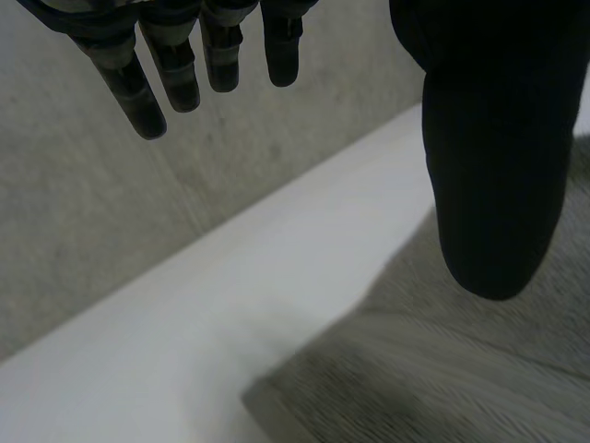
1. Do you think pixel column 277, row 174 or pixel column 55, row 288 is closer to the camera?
pixel column 55, row 288
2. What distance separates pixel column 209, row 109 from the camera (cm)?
approx. 65.8 cm
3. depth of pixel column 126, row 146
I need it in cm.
approx. 59.3 cm
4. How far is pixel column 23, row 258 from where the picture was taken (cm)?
approx. 53.5 cm
